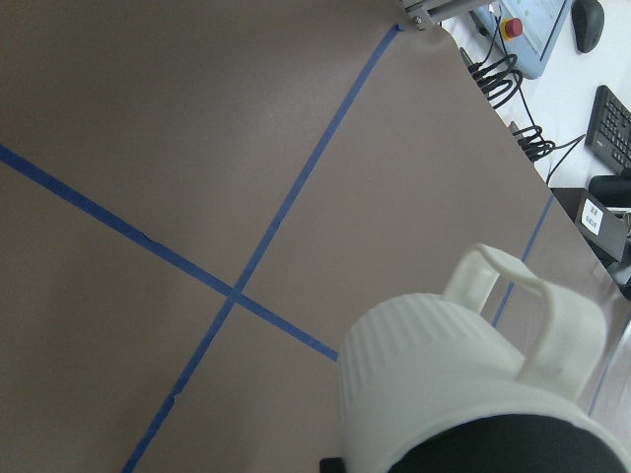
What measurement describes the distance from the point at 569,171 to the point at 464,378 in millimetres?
957

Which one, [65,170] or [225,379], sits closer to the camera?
[65,170]

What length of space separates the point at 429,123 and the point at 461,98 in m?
0.07

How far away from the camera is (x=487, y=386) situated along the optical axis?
14.8cm

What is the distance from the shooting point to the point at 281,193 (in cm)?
45.6

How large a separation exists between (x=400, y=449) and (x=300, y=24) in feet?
1.37

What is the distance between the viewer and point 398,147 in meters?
0.54

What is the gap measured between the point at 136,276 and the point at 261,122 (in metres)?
0.18

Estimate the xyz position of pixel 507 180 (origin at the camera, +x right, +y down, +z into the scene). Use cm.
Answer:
(27.8, -8.5, 66.6)

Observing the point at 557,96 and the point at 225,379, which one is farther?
the point at 557,96

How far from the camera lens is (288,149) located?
0.46 metres

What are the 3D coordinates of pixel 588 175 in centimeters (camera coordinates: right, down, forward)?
(59.8, -13.9, 100.6)

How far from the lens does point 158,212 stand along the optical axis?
390 mm

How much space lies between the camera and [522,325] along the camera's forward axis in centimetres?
72.3

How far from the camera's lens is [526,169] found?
2.268 ft

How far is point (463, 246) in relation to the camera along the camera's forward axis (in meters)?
0.62

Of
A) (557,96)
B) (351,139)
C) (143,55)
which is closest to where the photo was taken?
(143,55)

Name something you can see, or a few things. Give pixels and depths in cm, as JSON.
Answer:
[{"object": "ribbed cup wall", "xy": [434, 365], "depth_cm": 16.5}]
